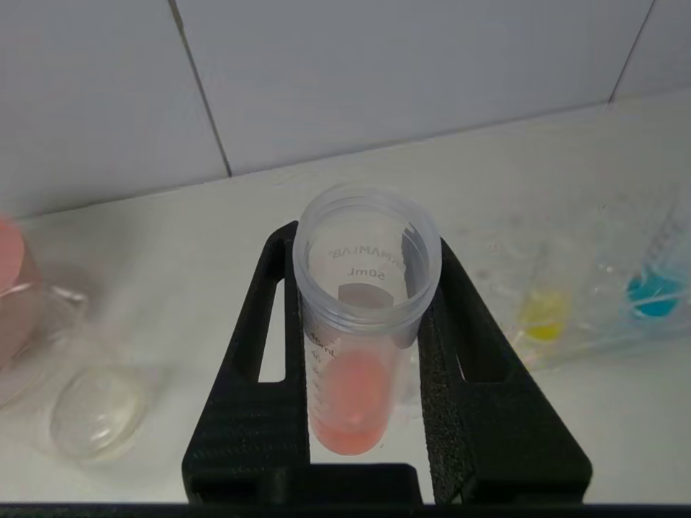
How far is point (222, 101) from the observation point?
1.326ft

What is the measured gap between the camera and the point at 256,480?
65 millimetres

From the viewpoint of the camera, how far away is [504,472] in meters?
0.065

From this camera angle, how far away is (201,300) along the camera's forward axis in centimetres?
38.1

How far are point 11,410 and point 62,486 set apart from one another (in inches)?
3.23

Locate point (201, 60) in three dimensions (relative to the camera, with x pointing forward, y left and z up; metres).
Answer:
(0.371, 0.118, 0.163)

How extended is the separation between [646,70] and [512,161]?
0.557 feet

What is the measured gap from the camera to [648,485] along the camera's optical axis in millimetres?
285

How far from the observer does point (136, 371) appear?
345 mm

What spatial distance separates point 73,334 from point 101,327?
0.024 metres

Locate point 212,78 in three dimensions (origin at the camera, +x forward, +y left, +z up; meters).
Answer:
(0.387, 0.114, 0.154)

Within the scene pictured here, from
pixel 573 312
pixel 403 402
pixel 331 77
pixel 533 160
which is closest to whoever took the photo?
pixel 403 402

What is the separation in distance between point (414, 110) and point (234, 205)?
0.199 metres

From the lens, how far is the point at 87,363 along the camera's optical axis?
1.149ft

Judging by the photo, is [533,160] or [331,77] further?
[533,160]

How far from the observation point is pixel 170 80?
0.379m

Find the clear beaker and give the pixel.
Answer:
(13, 353)
